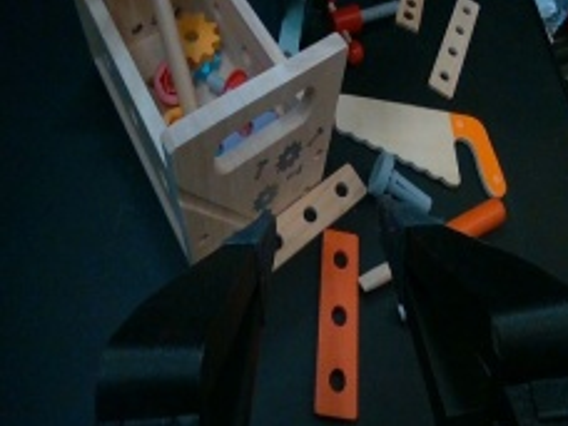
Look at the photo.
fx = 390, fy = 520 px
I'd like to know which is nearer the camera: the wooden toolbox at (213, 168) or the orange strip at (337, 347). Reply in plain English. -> Of the wooden toolbox at (213, 168) and the orange strip at (337, 347), nearest the camera position is the wooden toolbox.
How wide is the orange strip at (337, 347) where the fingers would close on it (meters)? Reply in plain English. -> The width of the orange strip at (337, 347) is 0.029 m.
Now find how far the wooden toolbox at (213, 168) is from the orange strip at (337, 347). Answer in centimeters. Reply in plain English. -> Going straight from the orange strip at (337, 347) to the wooden toolbox at (213, 168) covers 14.1 cm.
